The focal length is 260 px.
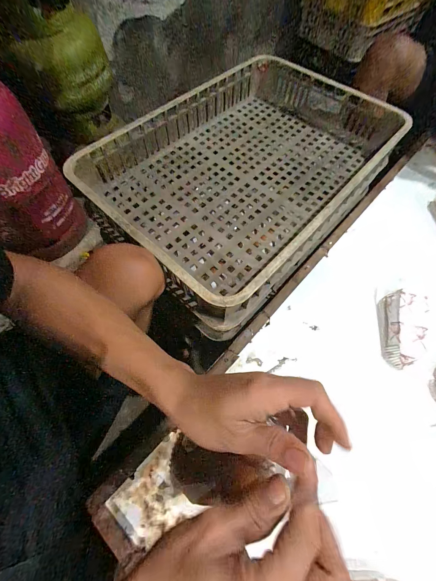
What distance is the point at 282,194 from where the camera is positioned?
1.830 feet

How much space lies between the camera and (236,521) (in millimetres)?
159

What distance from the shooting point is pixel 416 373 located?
449mm

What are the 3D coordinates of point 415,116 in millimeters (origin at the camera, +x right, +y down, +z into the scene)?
(586, -516, 758)

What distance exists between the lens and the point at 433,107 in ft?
2.393

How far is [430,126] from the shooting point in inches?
29.82

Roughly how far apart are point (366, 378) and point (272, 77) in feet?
2.533

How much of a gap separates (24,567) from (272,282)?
0.483 m

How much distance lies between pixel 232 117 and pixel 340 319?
1.933 ft

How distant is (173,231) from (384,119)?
1.796ft

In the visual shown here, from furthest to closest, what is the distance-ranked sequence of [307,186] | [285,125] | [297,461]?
[285,125] → [307,186] → [297,461]

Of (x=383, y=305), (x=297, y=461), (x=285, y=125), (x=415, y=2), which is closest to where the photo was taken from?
(x=297, y=461)

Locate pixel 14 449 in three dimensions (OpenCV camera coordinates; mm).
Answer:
(-275, 214, 345)

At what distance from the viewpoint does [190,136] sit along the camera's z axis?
25.33 inches

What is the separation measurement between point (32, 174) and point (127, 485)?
0.779 meters

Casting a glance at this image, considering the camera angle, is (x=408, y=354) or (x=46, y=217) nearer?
(x=408, y=354)

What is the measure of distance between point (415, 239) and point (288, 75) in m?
0.525

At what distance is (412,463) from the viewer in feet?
1.335

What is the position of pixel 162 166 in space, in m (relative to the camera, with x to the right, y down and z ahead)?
(-0.129, -0.286, 0.592)

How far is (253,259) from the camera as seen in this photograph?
477mm

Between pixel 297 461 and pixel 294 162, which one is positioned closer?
pixel 297 461

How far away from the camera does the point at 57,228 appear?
858 mm

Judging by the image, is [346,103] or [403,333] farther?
[346,103]
